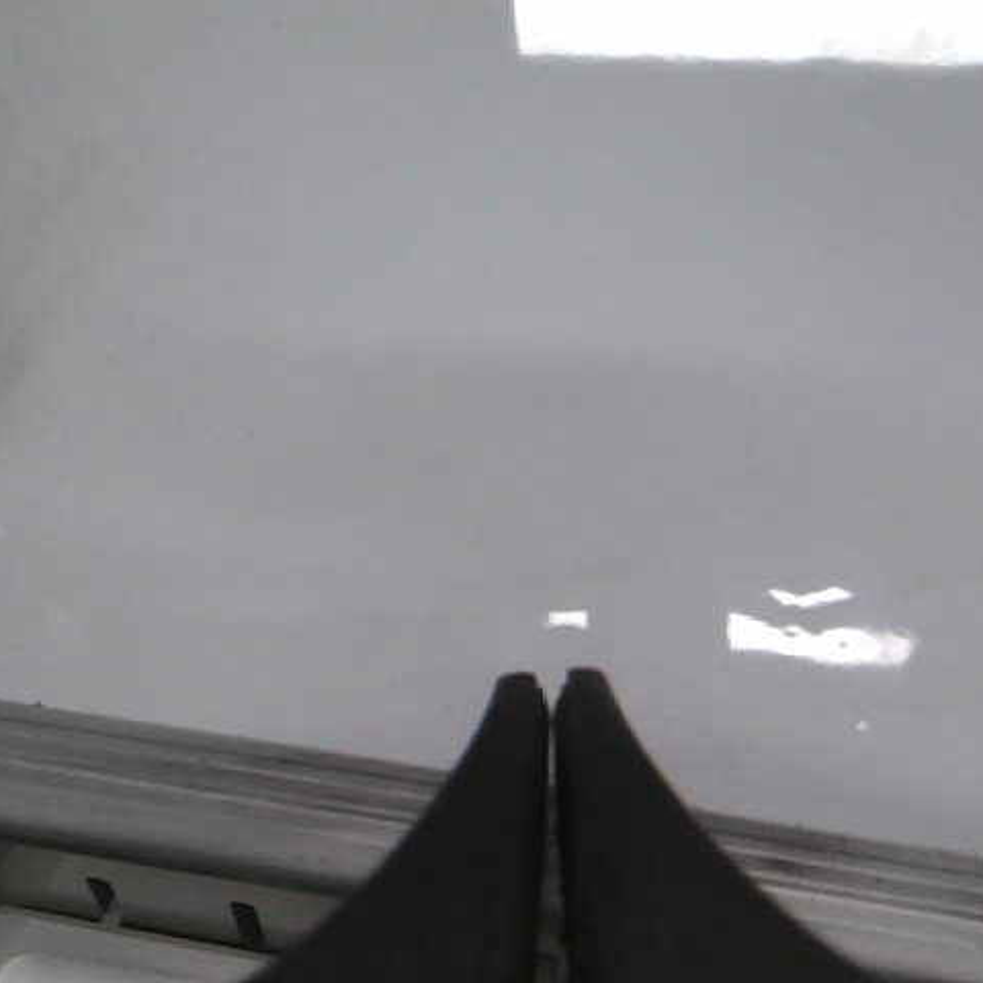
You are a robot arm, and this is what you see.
- Would the rail seen at x=142, y=760 remain out ahead of the end effector after it moves 0.6 inches forward?
- Yes.
- Compute the up-down displacement of the rail seen at x=142, y=760 from the gripper's pointing axis in the tool frame. (Unit: inches) Round it. Write numbers in words.
- Down by one inch.
- Is the rail seen at x=142, y=760 on the left or right of the gripper as seen in the photo?
- Left.
